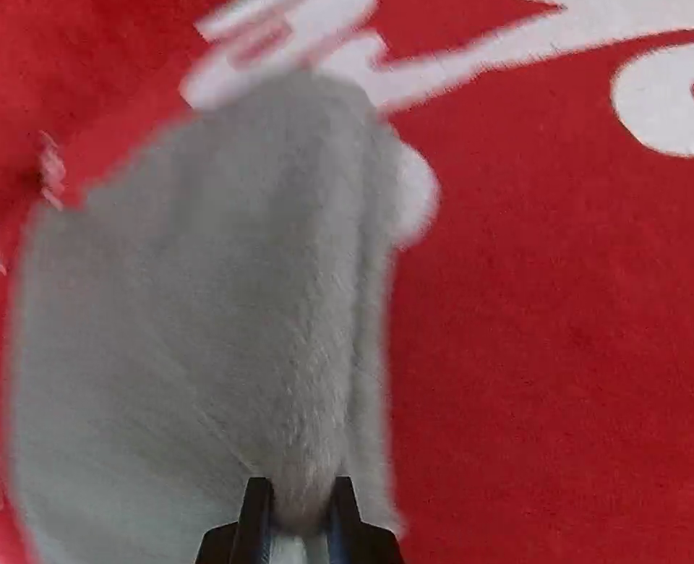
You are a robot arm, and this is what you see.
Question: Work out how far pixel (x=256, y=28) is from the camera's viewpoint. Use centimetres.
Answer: 25.8cm

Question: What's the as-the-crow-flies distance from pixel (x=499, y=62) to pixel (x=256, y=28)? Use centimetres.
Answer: 16.2cm

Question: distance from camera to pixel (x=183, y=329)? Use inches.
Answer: 6.6in

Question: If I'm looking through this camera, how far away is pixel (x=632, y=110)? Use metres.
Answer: 0.151m

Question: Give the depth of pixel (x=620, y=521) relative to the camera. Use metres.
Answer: 0.118m

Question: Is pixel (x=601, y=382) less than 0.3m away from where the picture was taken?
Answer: yes

